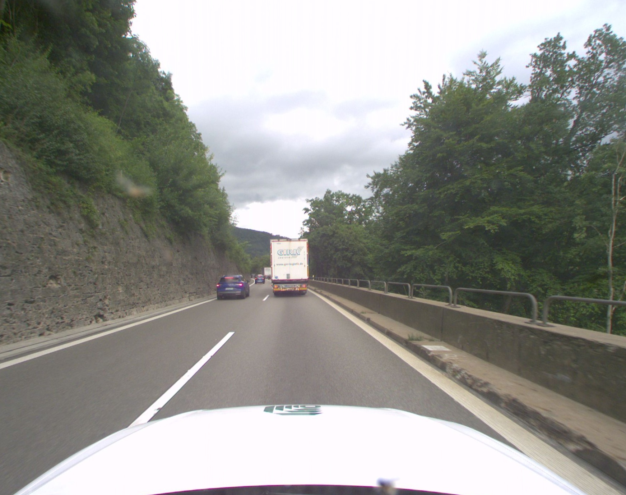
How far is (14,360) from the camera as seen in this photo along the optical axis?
5966 millimetres

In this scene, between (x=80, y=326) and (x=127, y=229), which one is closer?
(x=80, y=326)

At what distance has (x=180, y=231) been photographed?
73.8ft

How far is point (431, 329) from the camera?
25.5ft

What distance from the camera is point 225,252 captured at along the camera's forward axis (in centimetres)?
3957

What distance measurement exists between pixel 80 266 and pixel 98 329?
221 cm

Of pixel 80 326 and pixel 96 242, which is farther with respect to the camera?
pixel 96 242

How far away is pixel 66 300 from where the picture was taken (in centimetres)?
933

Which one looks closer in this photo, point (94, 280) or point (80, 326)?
point (80, 326)

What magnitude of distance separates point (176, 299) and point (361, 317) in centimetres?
1119

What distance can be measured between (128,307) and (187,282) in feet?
27.3

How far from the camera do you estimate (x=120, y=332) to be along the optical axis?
9170 millimetres

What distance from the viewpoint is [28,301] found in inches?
312

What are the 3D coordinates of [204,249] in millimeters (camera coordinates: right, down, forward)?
(-9238, 209, 29032)

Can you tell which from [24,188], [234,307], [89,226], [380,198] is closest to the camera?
[24,188]

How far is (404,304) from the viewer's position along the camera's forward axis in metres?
9.56

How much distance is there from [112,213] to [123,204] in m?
1.43

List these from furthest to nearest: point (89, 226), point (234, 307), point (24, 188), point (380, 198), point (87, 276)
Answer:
point (380, 198)
point (234, 307)
point (89, 226)
point (87, 276)
point (24, 188)

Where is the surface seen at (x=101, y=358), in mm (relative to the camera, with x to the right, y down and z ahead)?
(-3945, 2045, 6099)

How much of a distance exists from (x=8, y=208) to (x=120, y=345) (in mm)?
4563

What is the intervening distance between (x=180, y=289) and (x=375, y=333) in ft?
46.1

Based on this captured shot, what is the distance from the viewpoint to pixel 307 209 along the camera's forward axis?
67538 millimetres

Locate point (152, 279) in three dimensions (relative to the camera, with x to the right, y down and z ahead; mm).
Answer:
(-7571, 1471, 15818)
